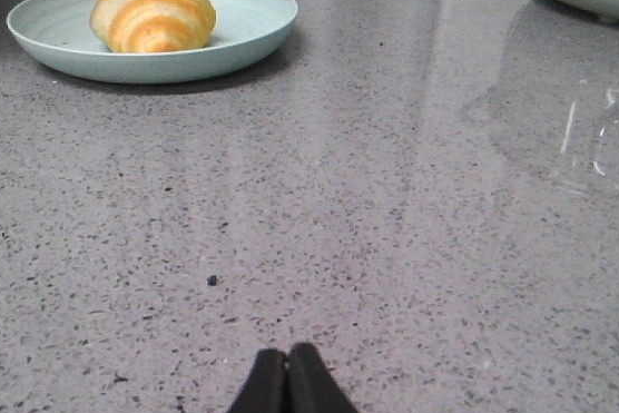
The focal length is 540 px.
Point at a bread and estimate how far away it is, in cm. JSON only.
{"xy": [136, 17], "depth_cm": 34.9}
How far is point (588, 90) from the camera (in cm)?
34.4
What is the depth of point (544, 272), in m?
0.206
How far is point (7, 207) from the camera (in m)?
0.236
